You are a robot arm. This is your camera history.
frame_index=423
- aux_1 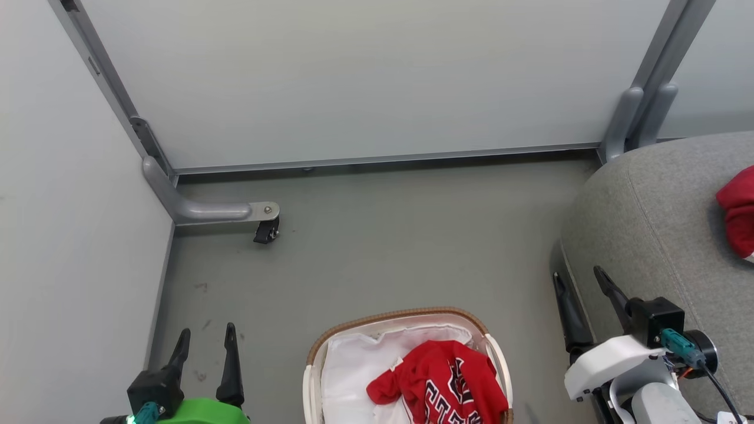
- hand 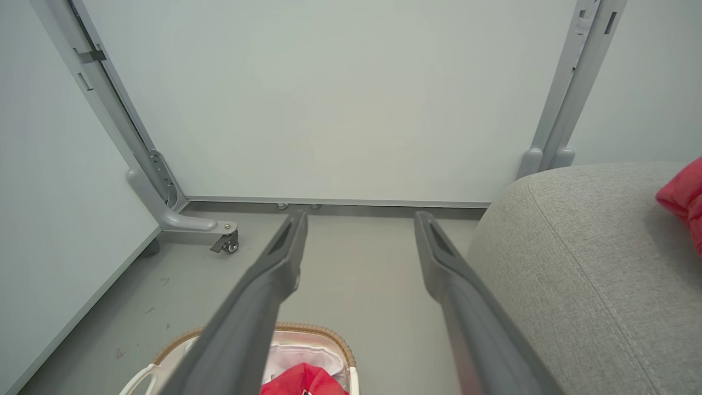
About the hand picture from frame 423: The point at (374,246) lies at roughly 706 mm from the camera.
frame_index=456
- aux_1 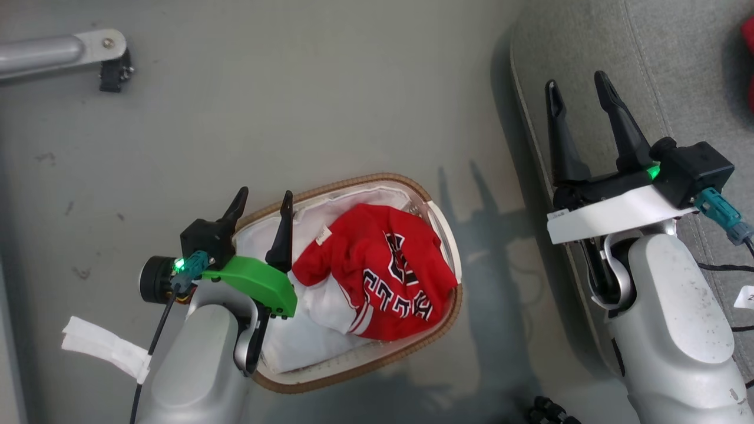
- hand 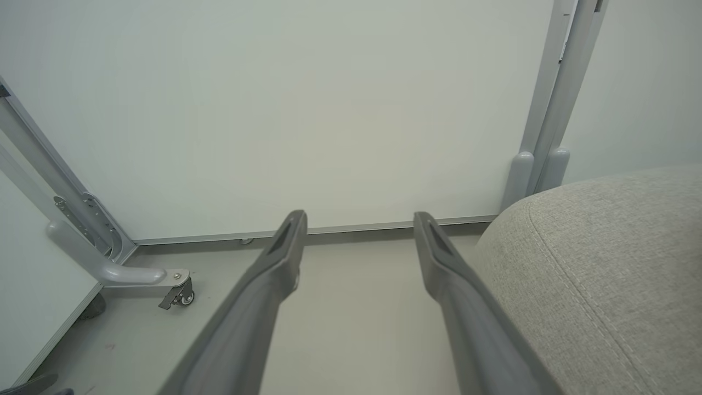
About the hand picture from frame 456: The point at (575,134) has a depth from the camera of 482 mm.
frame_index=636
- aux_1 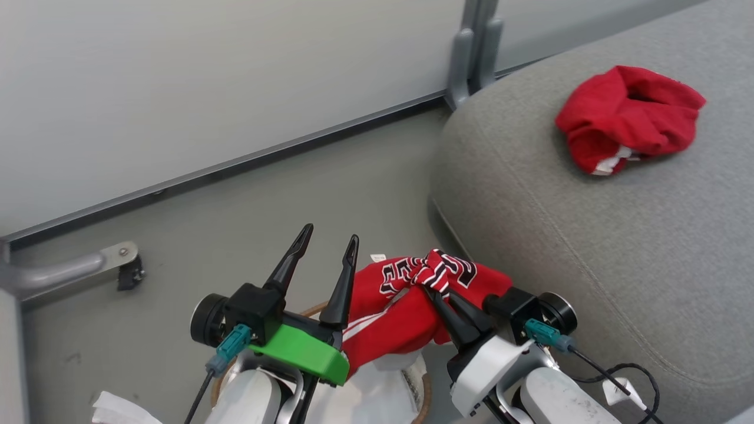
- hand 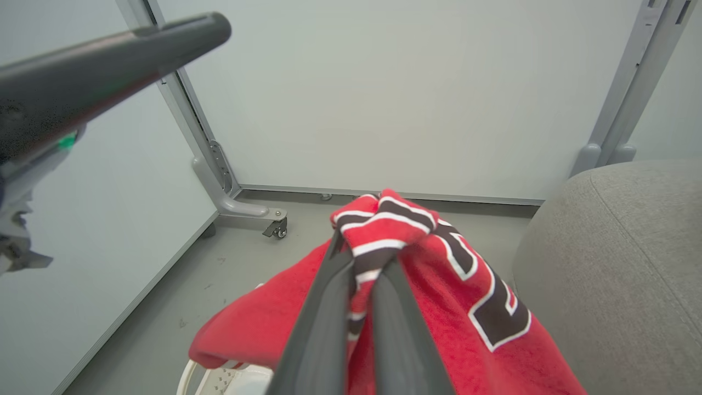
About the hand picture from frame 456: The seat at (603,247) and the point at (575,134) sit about 390 mm from each other.
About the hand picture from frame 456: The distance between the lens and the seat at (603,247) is 199 mm.
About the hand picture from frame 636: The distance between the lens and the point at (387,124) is 639 mm.
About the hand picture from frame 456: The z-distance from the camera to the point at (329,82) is 446 mm.
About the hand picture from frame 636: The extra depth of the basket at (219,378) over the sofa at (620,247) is 147 mm.
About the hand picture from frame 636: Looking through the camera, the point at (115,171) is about 510 mm away.
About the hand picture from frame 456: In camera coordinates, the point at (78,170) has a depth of 564 mm.
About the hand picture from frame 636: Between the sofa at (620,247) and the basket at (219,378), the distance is 544 mm.
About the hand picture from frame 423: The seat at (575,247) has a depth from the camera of 254 mm.
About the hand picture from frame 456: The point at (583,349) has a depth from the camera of 170 mm.
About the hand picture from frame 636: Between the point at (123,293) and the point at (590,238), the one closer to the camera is the point at (590,238).
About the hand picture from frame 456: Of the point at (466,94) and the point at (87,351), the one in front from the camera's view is the point at (466,94).
